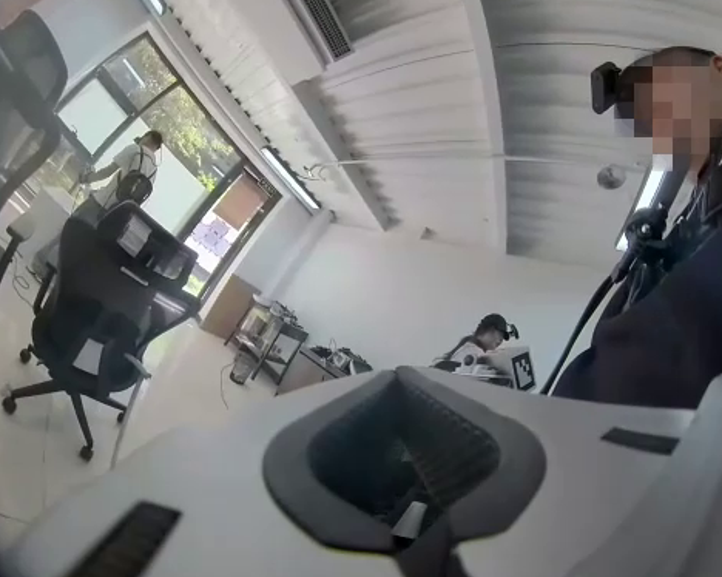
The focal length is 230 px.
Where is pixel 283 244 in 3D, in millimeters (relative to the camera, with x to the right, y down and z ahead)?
(-2262, -1213, 6567)

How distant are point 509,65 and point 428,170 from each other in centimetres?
211.6

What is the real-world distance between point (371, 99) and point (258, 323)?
5.47 meters

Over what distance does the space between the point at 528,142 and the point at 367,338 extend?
4.37 meters

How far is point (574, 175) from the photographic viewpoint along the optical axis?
6.397 feet

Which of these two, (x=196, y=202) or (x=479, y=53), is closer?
(x=479, y=53)

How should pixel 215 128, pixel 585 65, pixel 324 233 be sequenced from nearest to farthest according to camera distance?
pixel 585 65 < pixel 215 128 < pixel 324 233

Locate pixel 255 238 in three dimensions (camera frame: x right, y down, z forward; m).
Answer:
(-2.875, -1.269, 6.037)

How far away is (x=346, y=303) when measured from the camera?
17.649 feet

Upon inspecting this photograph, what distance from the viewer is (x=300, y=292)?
6.20 meters

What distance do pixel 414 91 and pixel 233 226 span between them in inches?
218.48

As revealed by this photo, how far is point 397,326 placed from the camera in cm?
459.8

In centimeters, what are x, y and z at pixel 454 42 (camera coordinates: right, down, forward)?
(83.8, -247.0, 140.3)

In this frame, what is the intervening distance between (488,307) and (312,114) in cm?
462.7

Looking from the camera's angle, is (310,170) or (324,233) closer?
(310,170)

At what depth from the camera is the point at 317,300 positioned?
5.82 metres

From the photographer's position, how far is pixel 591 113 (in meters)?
1.20

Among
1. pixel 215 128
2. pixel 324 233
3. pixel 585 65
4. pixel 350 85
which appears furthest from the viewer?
pixel 324 233

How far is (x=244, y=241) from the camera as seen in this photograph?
6.14 metres

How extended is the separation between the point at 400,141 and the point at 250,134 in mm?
3911

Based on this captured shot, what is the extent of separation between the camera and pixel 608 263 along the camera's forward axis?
270.4 cm

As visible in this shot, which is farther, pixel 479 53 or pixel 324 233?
pixel 324 233

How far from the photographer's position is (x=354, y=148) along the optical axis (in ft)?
12.57
